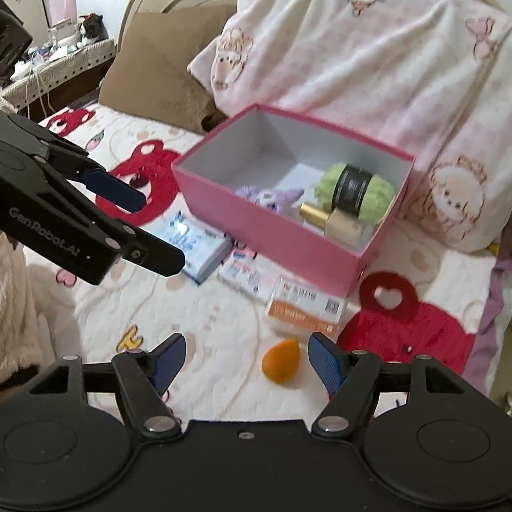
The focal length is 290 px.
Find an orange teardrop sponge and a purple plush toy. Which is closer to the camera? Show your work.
Orange teardrop sponge: at (281, 361), depth ≈ 30.6 cm
Purple plush toy: at (274, 199), depth ≈ 41.9 cm
Compare the depths: 30.6 < 41.9
Closer: orange teardrop sponge
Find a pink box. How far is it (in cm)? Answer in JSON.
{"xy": [268, 146], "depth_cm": 52.2}
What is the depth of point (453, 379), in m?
0.066
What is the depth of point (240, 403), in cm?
30.7
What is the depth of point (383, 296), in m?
0.353
